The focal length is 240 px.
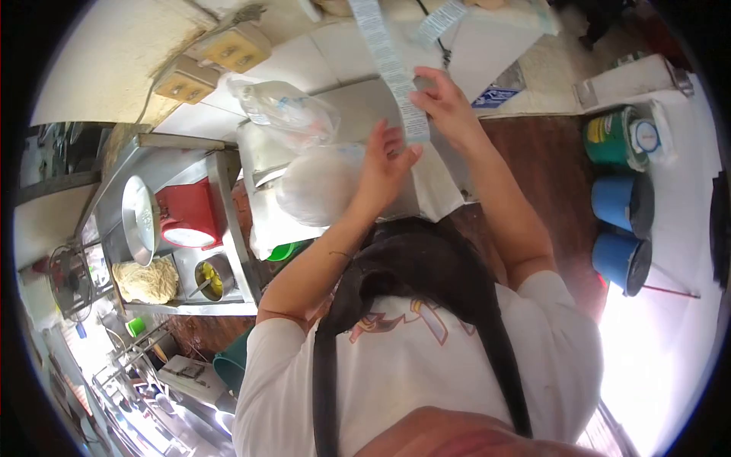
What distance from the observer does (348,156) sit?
1.284ft

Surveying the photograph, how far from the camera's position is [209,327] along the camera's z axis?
1.95m

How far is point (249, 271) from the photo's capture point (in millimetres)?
761

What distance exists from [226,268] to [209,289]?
133 mm

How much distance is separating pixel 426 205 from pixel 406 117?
35.9cm

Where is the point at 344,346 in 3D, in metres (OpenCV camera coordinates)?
(-0.028, 0.121, 0.226)

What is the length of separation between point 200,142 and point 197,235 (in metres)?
0.32

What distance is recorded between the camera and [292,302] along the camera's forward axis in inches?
13.05

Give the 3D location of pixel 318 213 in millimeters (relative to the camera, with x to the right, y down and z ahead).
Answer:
(-73, -25, 326)

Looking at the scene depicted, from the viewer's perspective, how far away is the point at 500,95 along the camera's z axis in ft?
3.06

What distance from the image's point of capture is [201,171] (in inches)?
26.93

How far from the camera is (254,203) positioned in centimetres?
62.7

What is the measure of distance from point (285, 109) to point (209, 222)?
2.049ft

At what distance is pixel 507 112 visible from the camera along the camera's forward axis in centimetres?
126.8

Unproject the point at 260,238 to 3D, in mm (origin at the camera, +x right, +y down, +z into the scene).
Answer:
(-361, 22, 706)

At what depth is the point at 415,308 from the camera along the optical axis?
0.820 feet
